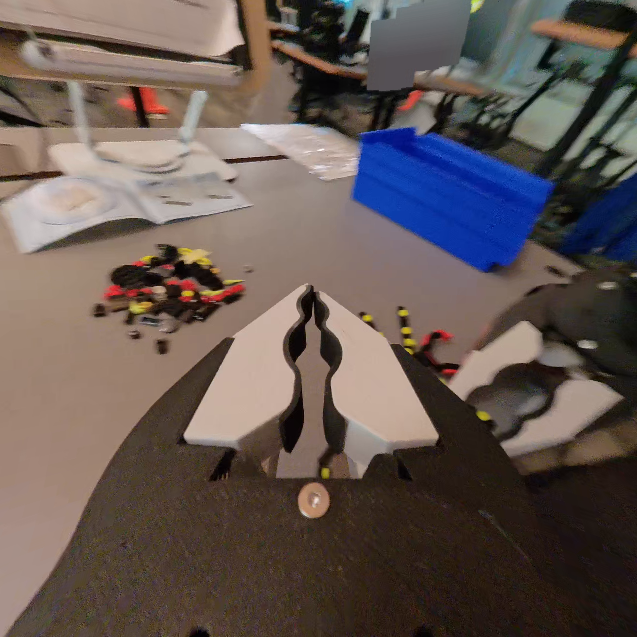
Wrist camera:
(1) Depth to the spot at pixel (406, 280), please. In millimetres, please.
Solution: around 367 mm
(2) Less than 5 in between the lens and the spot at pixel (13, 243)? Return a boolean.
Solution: false
